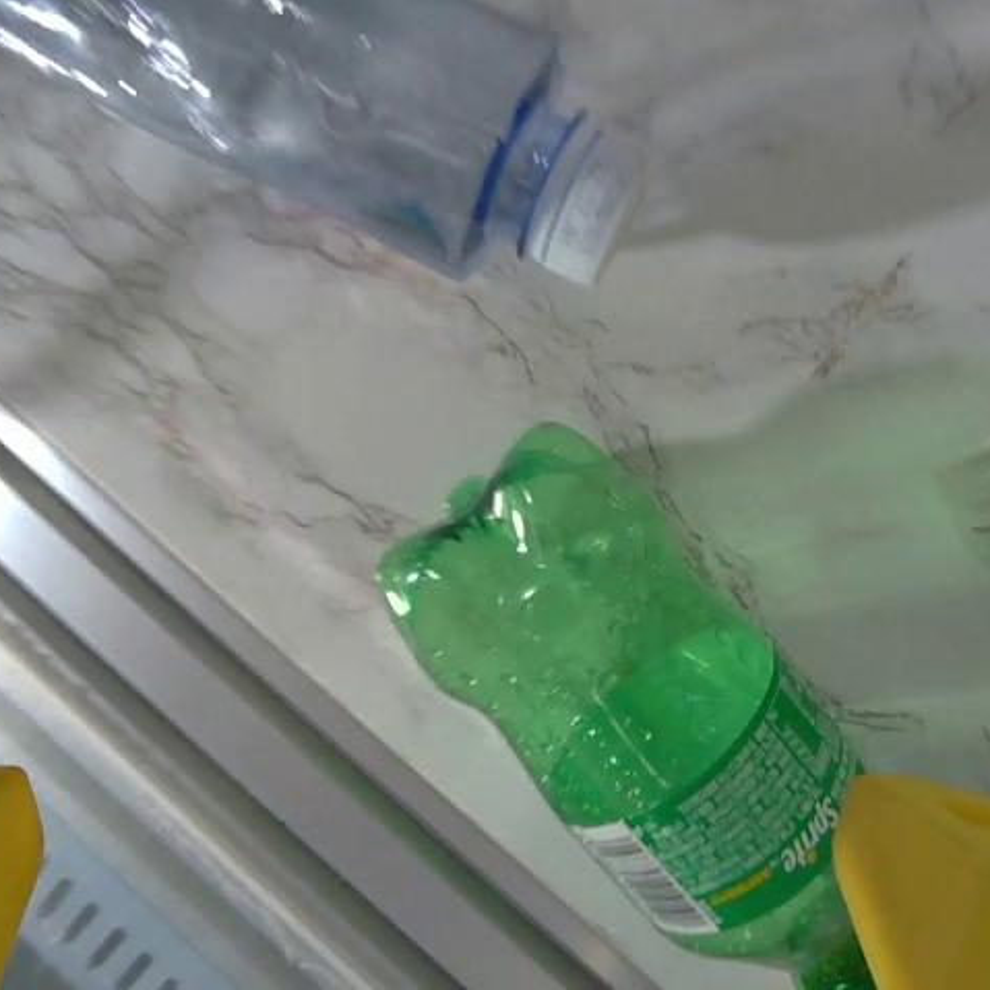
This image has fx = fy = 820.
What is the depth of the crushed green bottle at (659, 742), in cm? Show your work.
True span: about 5.7 cm
Edges: (567, 824), (772, 644)
Apparent span = sqrt((772 - 567)^2 + (824 - 644)^2) = 273 px
Depth = focal length * true span / apparent span = 820 * 5.7 / 273 = 17.1 cm
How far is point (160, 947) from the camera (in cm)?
24.5
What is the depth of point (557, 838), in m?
0.22
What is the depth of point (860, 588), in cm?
20.2
